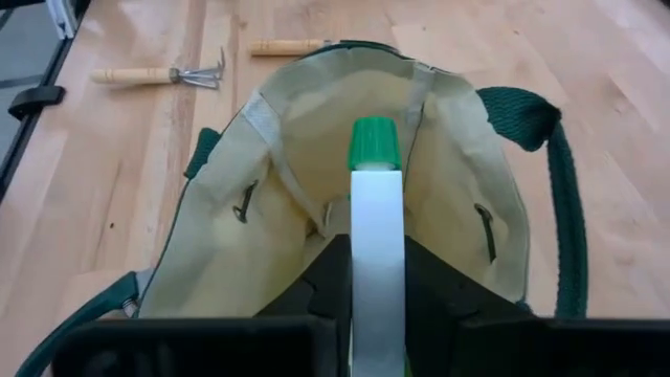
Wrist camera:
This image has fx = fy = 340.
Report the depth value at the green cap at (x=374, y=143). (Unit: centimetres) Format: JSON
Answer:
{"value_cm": 9.6}
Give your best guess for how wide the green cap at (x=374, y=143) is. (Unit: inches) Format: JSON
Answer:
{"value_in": 0.5}
